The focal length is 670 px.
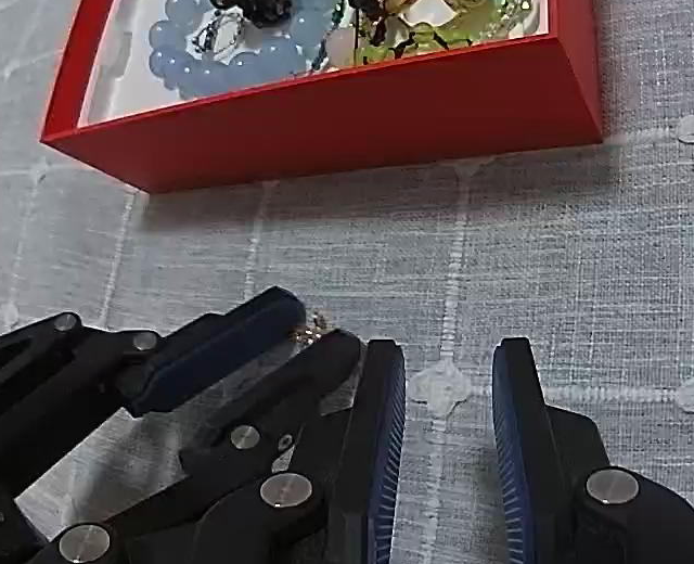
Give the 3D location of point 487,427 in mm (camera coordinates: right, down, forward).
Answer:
(36, 39, 170)

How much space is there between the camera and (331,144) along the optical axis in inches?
7.71

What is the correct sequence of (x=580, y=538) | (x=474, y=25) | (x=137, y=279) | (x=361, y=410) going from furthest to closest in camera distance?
(x=137, y=279) → (x=474, y=25) → (x=361, y=410) → (x=580, y=538)

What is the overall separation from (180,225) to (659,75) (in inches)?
6.91

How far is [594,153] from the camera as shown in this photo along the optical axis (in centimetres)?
17.3

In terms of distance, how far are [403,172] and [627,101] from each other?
72mm

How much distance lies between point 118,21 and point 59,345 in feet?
0.424

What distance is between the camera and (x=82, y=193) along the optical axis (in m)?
0.281

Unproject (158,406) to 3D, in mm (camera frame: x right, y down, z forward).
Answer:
(-53, 36, 182)

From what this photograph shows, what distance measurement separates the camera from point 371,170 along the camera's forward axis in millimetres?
211

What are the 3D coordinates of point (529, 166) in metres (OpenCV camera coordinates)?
(0.052, -0.033, 0.183)

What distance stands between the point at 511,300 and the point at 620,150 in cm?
5.1

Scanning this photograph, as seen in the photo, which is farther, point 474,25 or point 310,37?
point 310,37

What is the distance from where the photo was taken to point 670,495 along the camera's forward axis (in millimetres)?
74

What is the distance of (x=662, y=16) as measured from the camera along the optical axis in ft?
0.555

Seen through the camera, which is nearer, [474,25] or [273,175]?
[474,25]

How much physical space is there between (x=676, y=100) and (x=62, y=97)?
0.207 meters

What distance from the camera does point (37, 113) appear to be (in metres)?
0.323

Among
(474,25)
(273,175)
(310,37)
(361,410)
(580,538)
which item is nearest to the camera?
(580,538)

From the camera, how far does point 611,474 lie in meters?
0.080

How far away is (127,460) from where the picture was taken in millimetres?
229

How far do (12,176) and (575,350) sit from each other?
292 millimetres
